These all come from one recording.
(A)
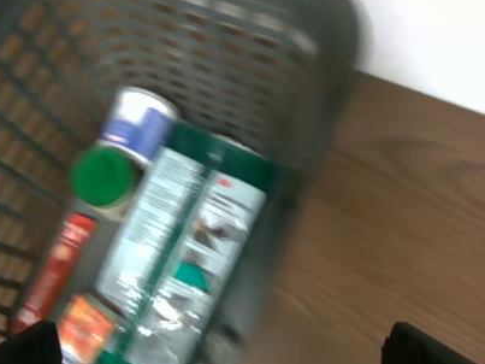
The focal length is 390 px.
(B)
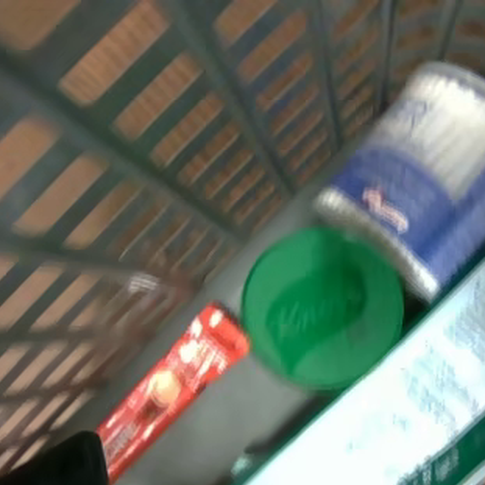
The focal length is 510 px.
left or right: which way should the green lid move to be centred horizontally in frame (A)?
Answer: right
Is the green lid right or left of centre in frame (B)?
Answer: right
